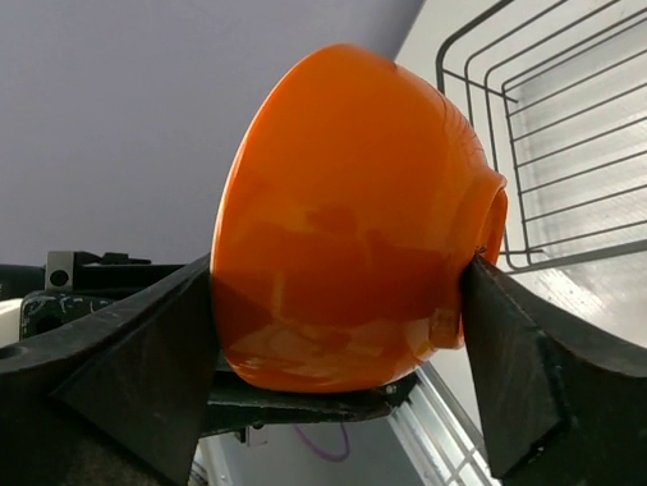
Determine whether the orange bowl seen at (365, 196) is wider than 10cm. no
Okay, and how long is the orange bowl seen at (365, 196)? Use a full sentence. Measured along its longest side, the orange bowl seen at (365, 196) is about 9.9cm.
